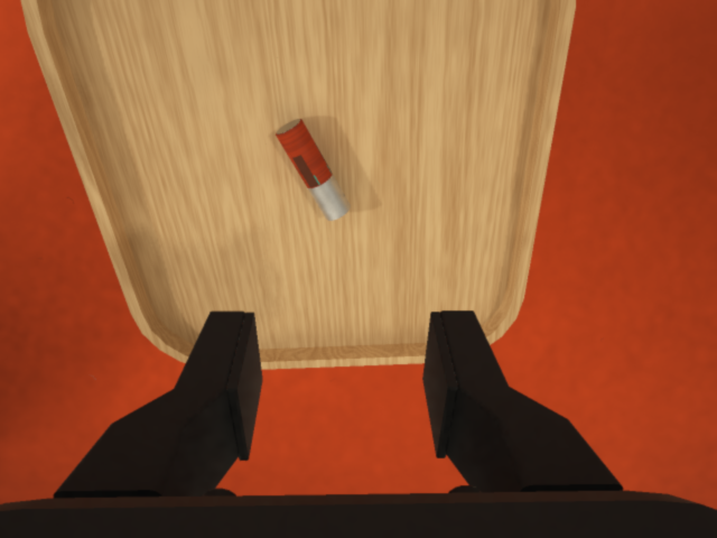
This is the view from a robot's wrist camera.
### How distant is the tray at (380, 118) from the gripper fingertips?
0.148 metres

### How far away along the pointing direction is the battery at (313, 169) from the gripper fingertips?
0.132 metres

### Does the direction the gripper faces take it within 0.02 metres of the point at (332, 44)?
No

